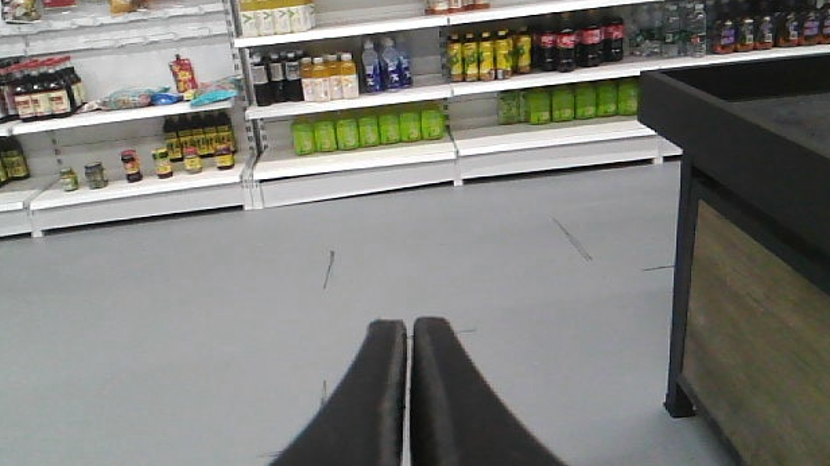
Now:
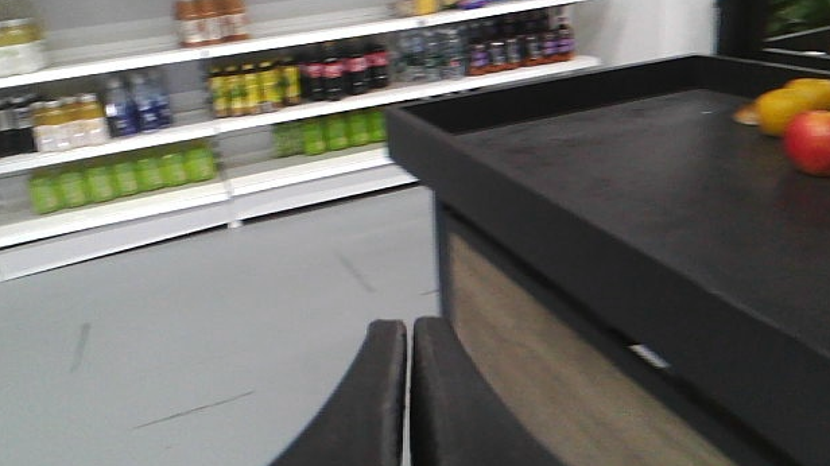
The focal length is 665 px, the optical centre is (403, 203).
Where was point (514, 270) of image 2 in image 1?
[773, 238]
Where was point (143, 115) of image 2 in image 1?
[390, 75]
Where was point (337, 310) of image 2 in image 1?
[553, 271]
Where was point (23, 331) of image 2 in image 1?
[282, 251]
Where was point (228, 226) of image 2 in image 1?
[453, 184]
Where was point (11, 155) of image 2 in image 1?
[280, 102]
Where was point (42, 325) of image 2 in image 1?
[296, 248]
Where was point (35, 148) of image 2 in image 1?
[302, 98]
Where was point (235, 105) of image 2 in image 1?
[469, 71]
